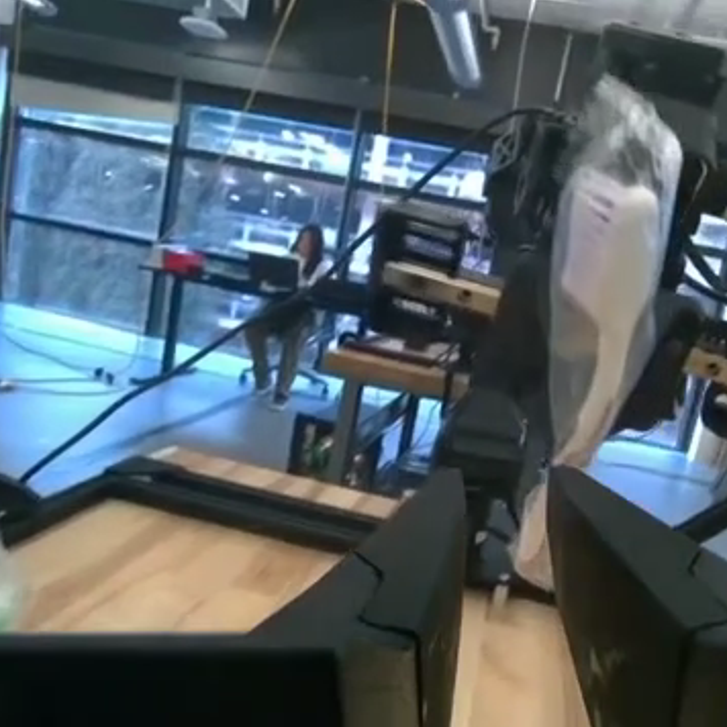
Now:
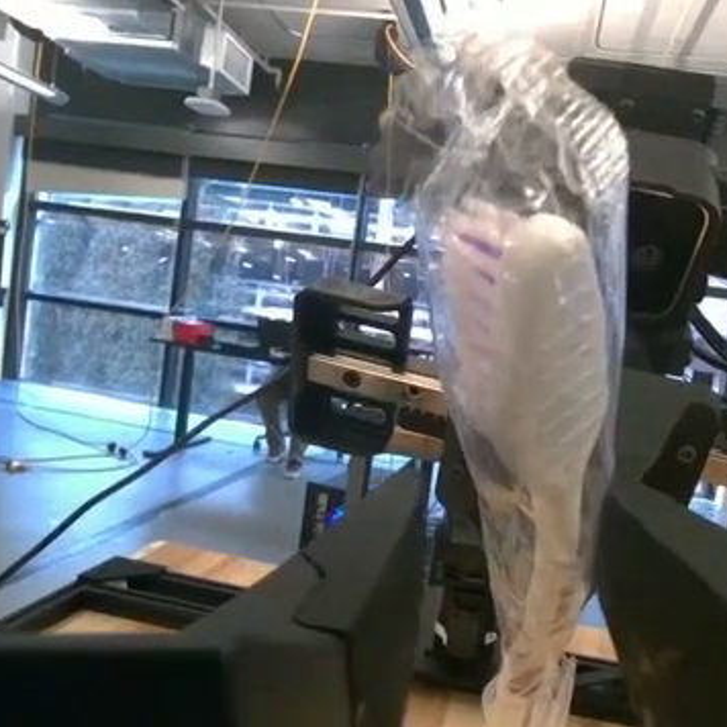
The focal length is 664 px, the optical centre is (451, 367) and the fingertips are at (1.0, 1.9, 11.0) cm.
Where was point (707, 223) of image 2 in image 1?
[705, 175]
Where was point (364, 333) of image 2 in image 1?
[428, 247]
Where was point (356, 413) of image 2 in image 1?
[415, 312]
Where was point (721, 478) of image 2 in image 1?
[699, 370]
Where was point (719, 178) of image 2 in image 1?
[717, 139]
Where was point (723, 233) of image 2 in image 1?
[716, 183]
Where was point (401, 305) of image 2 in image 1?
[460, 226]
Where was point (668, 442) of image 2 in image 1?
[664, 335]
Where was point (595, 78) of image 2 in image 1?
[623, 43]
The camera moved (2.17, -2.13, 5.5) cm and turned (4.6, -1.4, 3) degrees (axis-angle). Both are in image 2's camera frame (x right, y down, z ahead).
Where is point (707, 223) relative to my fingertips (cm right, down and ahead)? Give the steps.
In image 1: (705, 175)
Lens distortion: small
Corrected for the turn = (705, 175) rotated by (-4.6, 1.4, -3) degrees = (709, 217)
Shift in y = 217 − 223 = -6 px, too small to triangulate
Estimated depth ≈ 18.3 cm
Right of the camera = (x − centre x) × depth / focal length = (707 − 451) × 18.3 / 664 = 7.1 cm
Down from the camera = (y − centre y) × depth / focal length = (223 − 367) × 18.3 / 664 = -4.0 cm
Offset = (right, down, depth) − fingertips = (7.1, -4.0, 18.3) − (1.0, 1.9, 11.0) = (6.1, -5.9, 7.3) cm
Would the fingertips close on that exact spot? no
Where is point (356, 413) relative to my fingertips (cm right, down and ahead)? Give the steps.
In image 1: (415, 312)
Lens distortion: small
Corrected for the turn = (415, 312) rotated by (-4.6, 1.4, -3) degrees = (430, 367)
Shift in x = 430 − 356 = 74 px
Pixels from centre = 430 − 451 = -21 px
Depth = (focal length × move right − pixels from centre × move ahead) / shift = (664 × 2.17 − (-21) × 5.5) / 74 = (1440.88 − (-115.5)) / 74 = 1556.38 / 74 = 21.0 cm
Right of the camera = (x − centre x) × depth / focal length = (356 − 451) × 21.0 / 664 = -3.0 cm
Down from the camera = (y − centre y) × depth / focal length = (413 − 367) × 21.0 / 664 = 1.5 cm
Offset = (right, down, depth) − fingertips = (-3.0, 1.5, 21.0) − (1.0, 1.9, 11.0) = (-4.0, -0.4, 10.0) cm
Would the fingertips close on that exact spot? no
